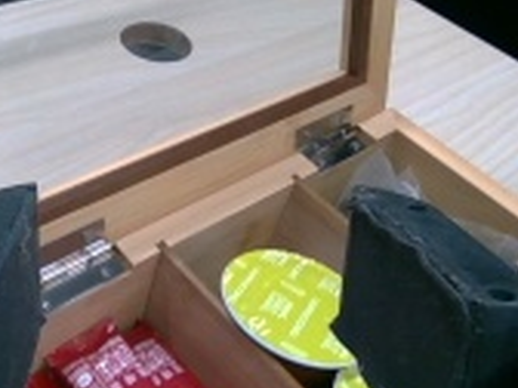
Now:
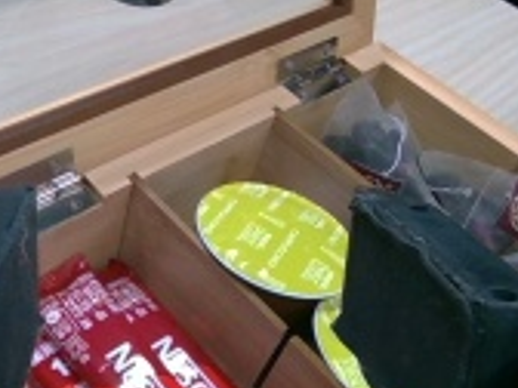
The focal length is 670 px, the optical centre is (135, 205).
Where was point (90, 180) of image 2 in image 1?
[121, 247]
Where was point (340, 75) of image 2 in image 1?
[355, 142]
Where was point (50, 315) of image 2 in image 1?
[82, 377]
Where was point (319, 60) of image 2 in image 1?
[335, 127]
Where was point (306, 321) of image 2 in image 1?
out of view
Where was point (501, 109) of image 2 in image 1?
[507, 166]
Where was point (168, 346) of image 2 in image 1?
out of view
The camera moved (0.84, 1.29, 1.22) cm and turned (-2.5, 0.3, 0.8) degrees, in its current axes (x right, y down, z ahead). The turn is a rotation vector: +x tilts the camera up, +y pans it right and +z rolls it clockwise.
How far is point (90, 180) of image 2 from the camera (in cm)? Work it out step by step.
Same point in image 1: (121, 247)
Lens distortion: small
Corrected for the turn = (121, 247) rotated by (2.5, -0.3, -0.8) degrees = (118, 218)
Disparity in y = 218 - 180 = 38 px
Pixels from centre = 218 - 205 = 13 px
Depth = (focal length * move down - pixels from centre * move ahead) / disparity = (670 * 1.29 - 13 * 1.22) / 38 = (864.3 - 15.86) / 38 = 848.44 / 38 = 22.3 cm
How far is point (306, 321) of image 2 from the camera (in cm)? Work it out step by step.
Same point in image 1: out of view, so can't triangulate
Depth by eye: about 19.6 cm
